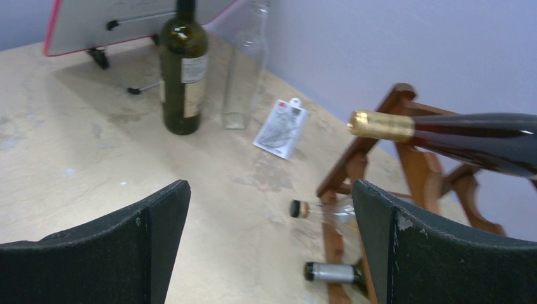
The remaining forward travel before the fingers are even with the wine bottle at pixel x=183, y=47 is 294 millimetres.
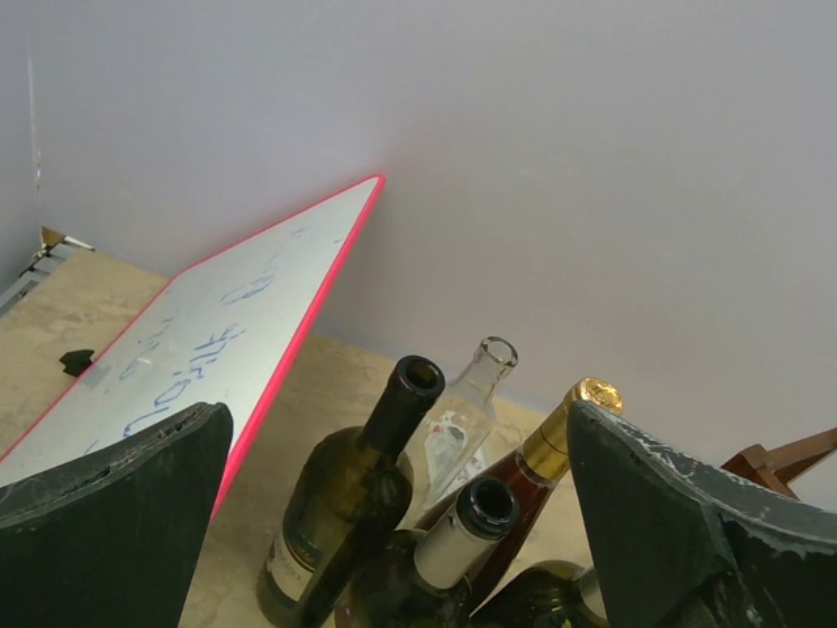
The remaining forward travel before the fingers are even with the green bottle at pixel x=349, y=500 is 69 millimetres.
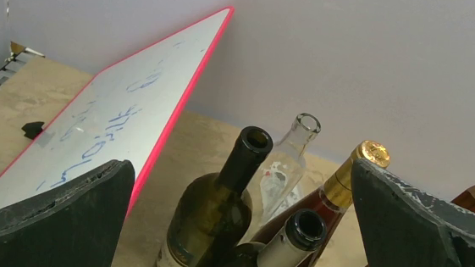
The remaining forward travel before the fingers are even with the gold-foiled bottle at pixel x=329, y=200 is 74 millimetres.
